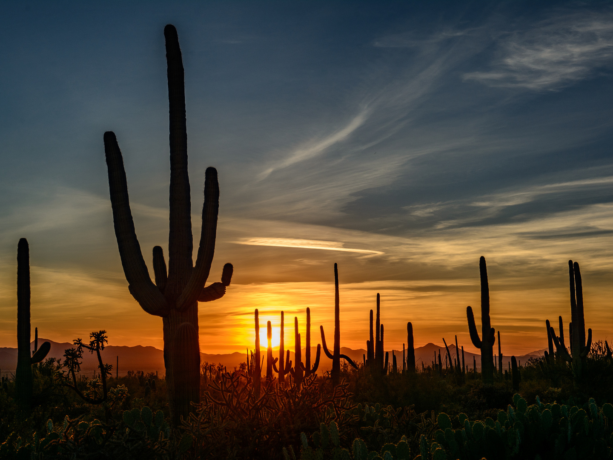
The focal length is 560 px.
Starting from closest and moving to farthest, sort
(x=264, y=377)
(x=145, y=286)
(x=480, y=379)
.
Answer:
(x=264, y=377), (x=145, y=286), (x=480, y=379)

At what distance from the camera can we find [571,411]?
5722 mm

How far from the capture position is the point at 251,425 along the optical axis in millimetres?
5836

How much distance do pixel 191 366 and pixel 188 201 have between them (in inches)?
130

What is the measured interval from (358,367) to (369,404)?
11863 mm

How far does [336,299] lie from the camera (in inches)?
1160

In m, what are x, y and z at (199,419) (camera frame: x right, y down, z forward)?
(-1.06, 1.88, 5.50)

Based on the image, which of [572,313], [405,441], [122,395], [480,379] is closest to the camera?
[405,441]

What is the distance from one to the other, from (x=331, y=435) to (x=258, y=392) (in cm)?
327

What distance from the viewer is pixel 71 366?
14.7 m

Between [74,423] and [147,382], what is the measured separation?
26386 millimetres

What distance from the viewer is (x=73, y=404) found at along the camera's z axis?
17821 millimetres

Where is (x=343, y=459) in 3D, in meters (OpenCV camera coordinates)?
(0.32, 1.98, 4.80)

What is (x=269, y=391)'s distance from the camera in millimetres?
6160

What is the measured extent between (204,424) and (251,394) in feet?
2.05

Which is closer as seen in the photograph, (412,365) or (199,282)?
(199,282)

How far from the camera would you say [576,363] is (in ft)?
65.0

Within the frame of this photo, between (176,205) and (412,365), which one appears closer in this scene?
(176,205)

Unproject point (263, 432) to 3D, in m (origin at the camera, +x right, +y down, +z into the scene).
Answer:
(-0.45, 2.11, 5.79)

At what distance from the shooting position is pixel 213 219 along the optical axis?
1140 centimetres

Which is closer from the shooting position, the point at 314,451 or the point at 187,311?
the point at 314,451

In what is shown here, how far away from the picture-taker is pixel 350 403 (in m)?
6.79

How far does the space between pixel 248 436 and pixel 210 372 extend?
2.19 metres
